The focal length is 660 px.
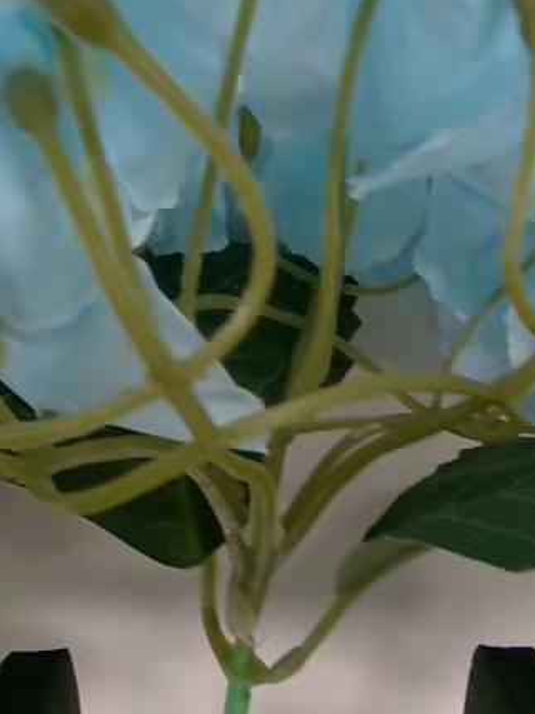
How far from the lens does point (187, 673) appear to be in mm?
135

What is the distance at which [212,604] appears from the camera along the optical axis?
133 millimetres

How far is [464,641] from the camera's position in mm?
123

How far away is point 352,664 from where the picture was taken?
0.418 ft

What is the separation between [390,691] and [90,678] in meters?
0.063

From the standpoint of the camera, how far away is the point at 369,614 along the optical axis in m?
0.126

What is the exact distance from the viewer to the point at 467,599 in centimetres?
12.2

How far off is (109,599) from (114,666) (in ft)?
0.047

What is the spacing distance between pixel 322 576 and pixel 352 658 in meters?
0.017

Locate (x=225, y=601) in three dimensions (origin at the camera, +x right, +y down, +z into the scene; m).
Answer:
(-0.008, 0.048, 0.131)

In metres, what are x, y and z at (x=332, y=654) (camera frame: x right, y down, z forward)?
(0.013, 0.058, 0.128)

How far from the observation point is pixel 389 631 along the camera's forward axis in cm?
12.6

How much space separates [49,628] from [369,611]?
69mm

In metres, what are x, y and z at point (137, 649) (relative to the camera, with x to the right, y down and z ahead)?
(-0.027, 0.061, 0.137)

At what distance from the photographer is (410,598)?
4.91 inches

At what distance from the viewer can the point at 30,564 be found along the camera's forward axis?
0.142 m

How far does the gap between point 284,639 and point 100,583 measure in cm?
4.0

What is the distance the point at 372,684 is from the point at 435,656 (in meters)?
0.014
